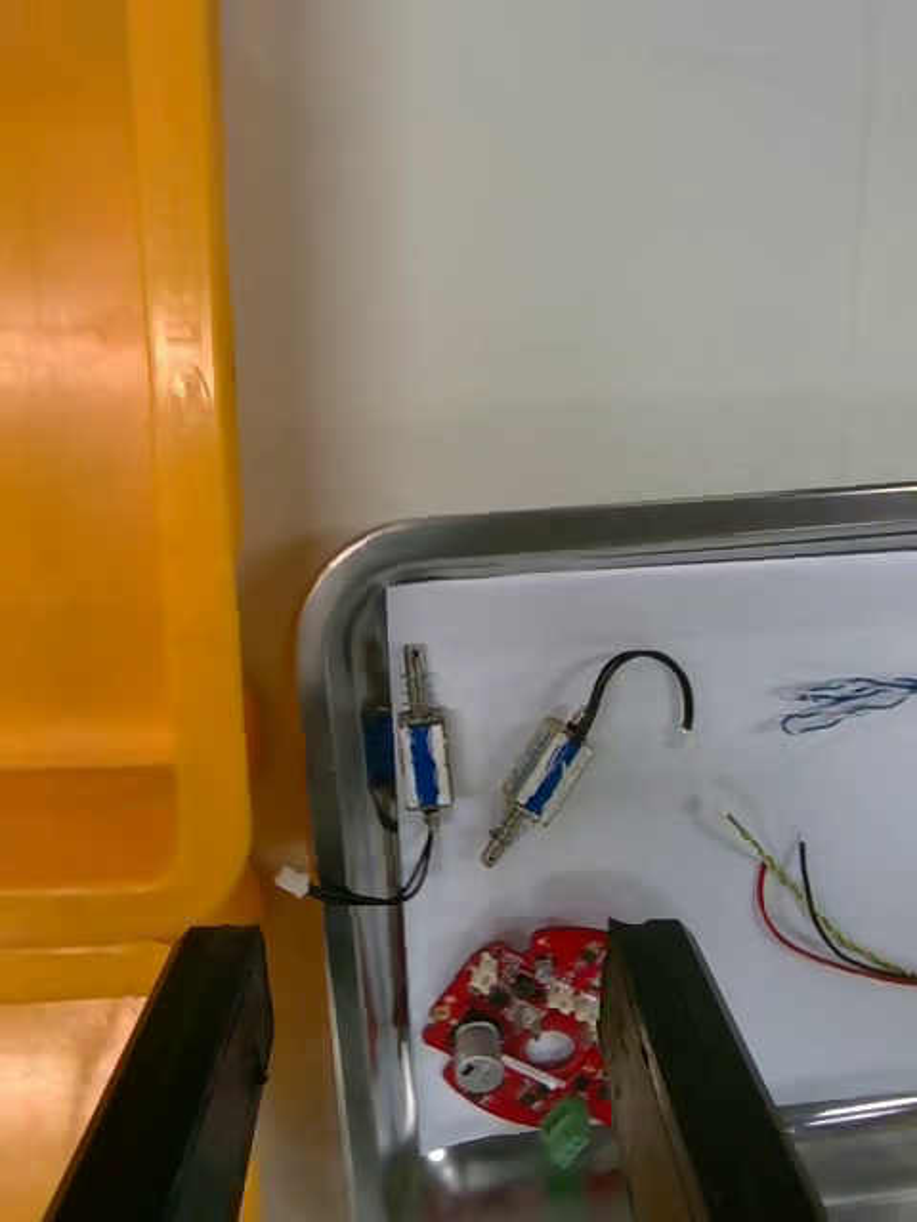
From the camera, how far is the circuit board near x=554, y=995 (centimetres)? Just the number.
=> 25
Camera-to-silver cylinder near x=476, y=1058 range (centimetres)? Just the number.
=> 25
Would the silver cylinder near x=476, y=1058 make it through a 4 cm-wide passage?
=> Yep.
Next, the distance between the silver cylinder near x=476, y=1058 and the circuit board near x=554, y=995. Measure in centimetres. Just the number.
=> 3
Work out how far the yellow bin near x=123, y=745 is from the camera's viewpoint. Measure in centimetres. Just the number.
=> 24
